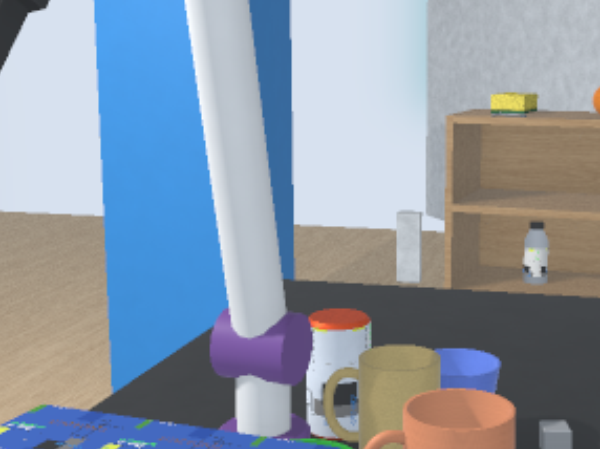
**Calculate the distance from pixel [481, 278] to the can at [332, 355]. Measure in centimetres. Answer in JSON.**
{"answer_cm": 107.1}

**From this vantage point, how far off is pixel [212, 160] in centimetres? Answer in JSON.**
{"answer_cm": 80.8}

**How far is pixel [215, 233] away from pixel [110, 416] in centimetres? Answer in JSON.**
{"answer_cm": 207.9}

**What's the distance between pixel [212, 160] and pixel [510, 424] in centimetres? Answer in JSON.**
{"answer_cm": 33.0}

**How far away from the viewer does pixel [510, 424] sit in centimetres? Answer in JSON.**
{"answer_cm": 70.7}

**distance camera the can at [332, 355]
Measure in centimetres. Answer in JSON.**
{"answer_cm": 93.1}

